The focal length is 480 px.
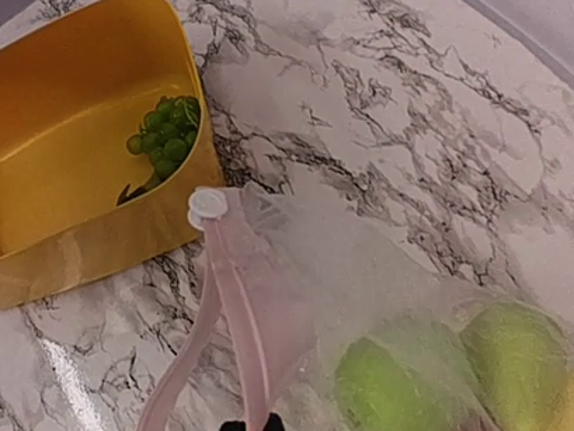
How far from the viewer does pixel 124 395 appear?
352mm

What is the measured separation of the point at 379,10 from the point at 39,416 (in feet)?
1.65

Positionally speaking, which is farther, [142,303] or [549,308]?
[142,303]

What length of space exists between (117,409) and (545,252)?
35.8cm

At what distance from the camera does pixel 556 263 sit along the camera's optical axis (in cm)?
34.0

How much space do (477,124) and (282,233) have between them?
19.4 cm

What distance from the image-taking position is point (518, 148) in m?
0.38

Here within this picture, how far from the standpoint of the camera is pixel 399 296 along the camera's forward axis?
0.35 m

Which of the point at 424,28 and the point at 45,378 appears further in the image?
the point at 424,28

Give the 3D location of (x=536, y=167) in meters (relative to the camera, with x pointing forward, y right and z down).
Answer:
(0.372, 0.212, -0.038)

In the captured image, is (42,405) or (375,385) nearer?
(375,385)

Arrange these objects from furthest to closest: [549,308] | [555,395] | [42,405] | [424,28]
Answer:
[424,28] → [42,405] → [549,308] → [555,395]

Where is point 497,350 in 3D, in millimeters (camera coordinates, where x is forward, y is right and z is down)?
(271, 130, 82)

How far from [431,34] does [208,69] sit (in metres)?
0.23

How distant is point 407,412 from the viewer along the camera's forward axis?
10.06 inches

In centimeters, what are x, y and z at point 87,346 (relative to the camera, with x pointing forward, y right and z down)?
(37.1, -16.4, 11.1)

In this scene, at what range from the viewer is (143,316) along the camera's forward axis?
37.5 cm

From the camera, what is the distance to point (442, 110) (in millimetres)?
406

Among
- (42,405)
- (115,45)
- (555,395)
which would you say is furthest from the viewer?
(115,45)

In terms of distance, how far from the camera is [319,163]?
40.4cm

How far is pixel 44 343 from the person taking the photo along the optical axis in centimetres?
37.7

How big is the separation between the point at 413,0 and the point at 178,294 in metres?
0.37

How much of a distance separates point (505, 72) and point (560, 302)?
214mm
